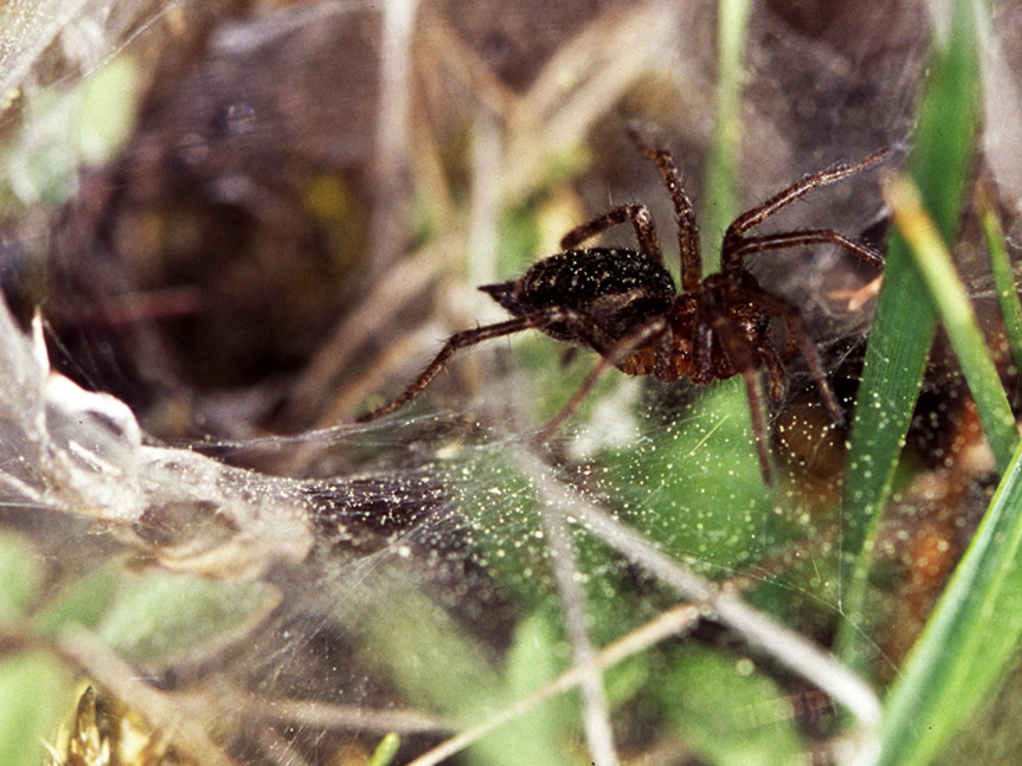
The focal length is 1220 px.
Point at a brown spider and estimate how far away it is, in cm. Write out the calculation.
Position in the image: (657, 307)
Edge pixels: (362, 419), (878, 263)
Size in pixels = sqrt((878 - 362)^2 + (419 - 263)^2) = 539 px
Real size: about 2.6 cm
Distance from the camera = focal length * real size / size in pixels = 1220 * 2.6 / 539 = 5.9 cm
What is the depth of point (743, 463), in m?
0.053
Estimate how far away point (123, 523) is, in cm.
5.2
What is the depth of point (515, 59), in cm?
7.8
